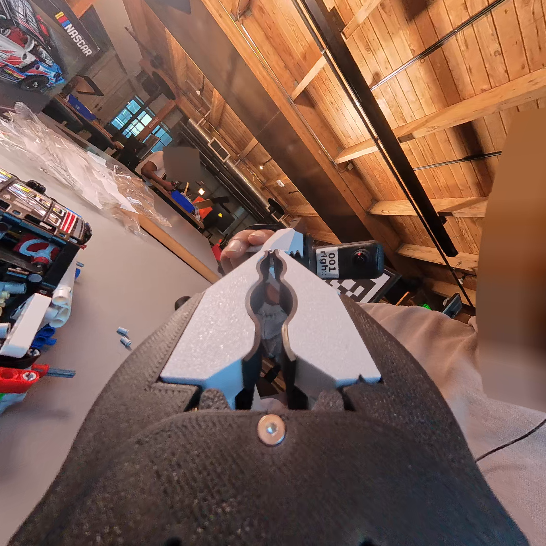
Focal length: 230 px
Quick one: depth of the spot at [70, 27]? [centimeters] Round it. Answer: 45 cm
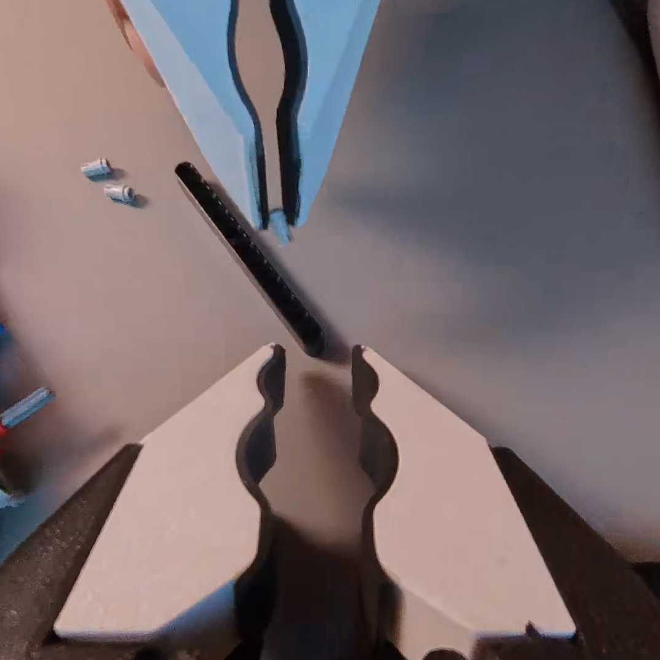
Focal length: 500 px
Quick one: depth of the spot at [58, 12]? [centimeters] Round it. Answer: 24 cm
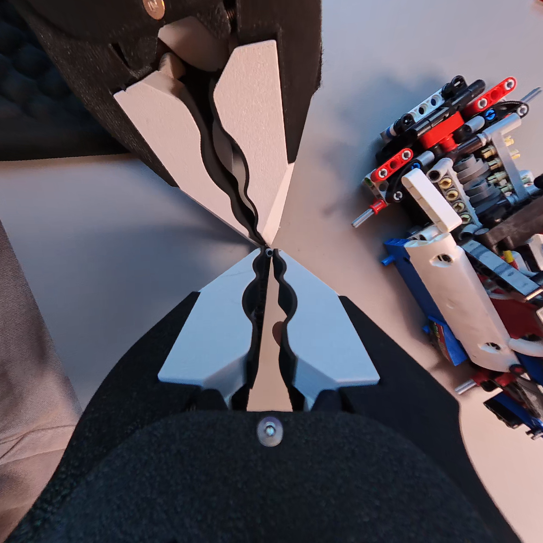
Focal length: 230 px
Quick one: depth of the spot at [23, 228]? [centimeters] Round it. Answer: 16 cm
